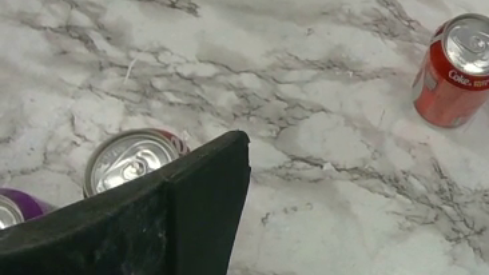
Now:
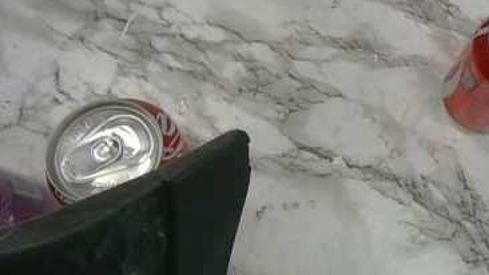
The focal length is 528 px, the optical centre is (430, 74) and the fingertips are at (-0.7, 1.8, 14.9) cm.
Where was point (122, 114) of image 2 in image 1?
[143, 140]
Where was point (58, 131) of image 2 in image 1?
[90, 161]
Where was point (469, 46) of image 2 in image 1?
[427, 52]
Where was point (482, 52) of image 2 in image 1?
[438, 56]
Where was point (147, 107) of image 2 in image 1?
[163, 133]
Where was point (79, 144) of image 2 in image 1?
[110, 169]
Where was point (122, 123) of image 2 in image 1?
[144, 148]
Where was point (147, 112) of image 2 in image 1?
[164, 137]
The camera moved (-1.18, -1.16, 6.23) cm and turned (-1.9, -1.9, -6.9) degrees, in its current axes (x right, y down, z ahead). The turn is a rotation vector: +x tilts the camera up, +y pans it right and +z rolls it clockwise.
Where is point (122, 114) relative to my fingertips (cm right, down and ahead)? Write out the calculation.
Match in image 1: (143, 140)
Lens distortion: small
Without the rotation = (143, 140) rotated by (1.9, 1.9, 6.9) degrees = (161, 88)
Disparity in x = 161 − 122 = 39 px
Pixels from centre = 161 − 430 = -269 px
Depth = (focal length × move right − pixels from centre × move ahead) / disparity = (528 × (-1.18) − (-269) × 6.23) / 39 = (-623.04 − (-1675.87)) / 39 = 1052.83 / 39 = 27.0 cm
Right of the camera = (x − centre x) × depth / focal length = (122 − 430) × 27.0 / 528 = -15.8 cm
Down from the camera = (y − centre y) × depth / focal length = (114 − 74) × 27.0 / 528 = 2.0 cm
From the fingertips = (right, down, depth) − fingertips = (-15.8, 2.0, 27.0) − (-0.7, 1.8, 14.9) = (-15.1, 0.2, 12.1) cm
Is that point where the fingertips would close? no
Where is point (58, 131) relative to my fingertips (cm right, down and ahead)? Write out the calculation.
Match in image 1: (90, 161)
Lens distortion: small
Without the rotation = (90, 161) rotated by (1.9, 1.9, 6.9) degrees = (109, 102)
Disparity in x = 109 − 58 = 51 px
Pixels from centre = 109 − 430 = -321 px
Depth = (focal length × move right − pixels from centre × move ahead) / disparity = (528 × (-1.18) − (-321) × 6.23) / 51 = (-623.04 − (-1999.83)) / 51 = 1376.79 / 51 = 27.0 cm
Right of the camera ≈ -19.3 cm
Down from the camera ≈ 3.0 cm
From the fingertips = (right, down, depth) − fingertips = (-19.3, 3.0, 27.0) − (-0.7, 1.8, 14.9) = (-18.6, 1.2, 12.1) cm
Is that point where the fingertips would close? no
